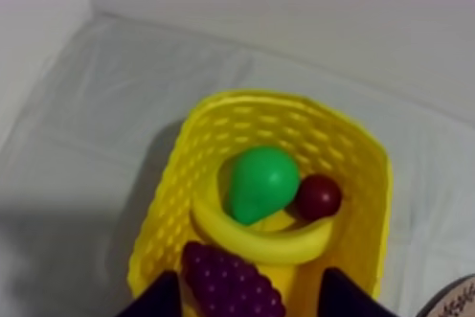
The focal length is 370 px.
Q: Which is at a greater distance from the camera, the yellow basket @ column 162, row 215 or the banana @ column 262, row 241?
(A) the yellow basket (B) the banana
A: (B)
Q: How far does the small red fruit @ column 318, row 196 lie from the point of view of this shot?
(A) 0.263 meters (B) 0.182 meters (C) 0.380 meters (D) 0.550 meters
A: (C)
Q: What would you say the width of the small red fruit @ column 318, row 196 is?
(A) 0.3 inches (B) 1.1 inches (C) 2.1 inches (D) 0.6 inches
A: (C)
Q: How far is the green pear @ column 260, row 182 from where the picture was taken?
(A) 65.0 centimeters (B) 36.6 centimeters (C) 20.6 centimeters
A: (B)
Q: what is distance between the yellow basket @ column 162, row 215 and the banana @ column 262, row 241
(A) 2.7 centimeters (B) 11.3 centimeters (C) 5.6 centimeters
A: (B)
